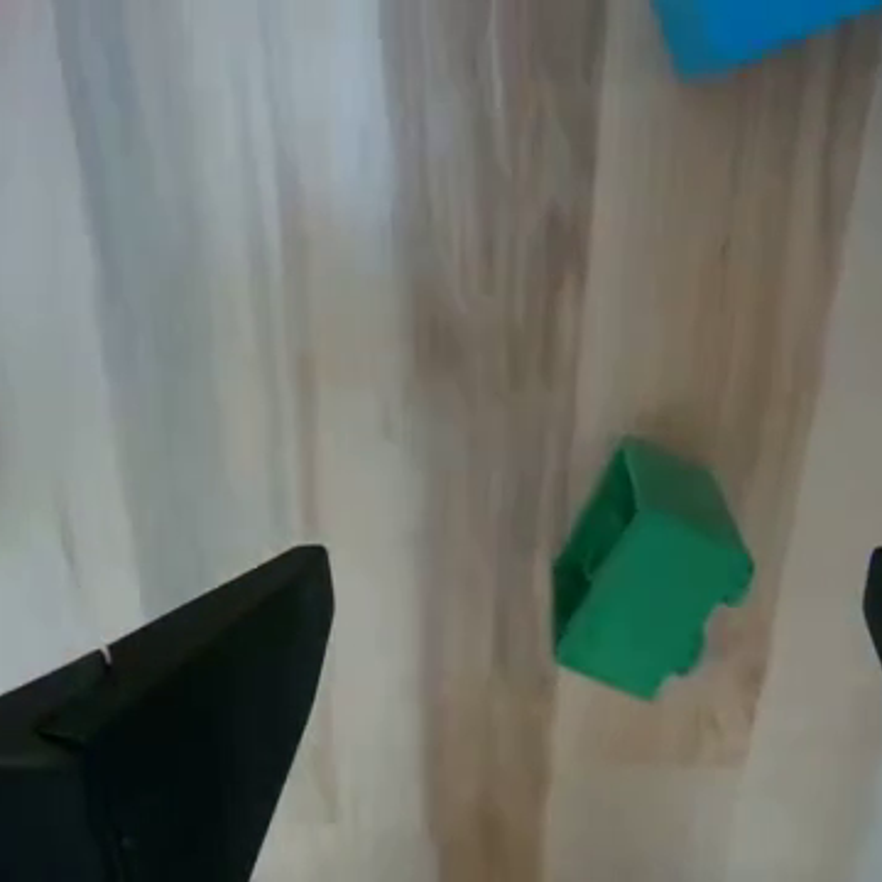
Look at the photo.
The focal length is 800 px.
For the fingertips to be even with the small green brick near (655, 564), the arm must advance 0.013 m.
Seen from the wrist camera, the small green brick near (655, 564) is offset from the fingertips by 0.008 m right.
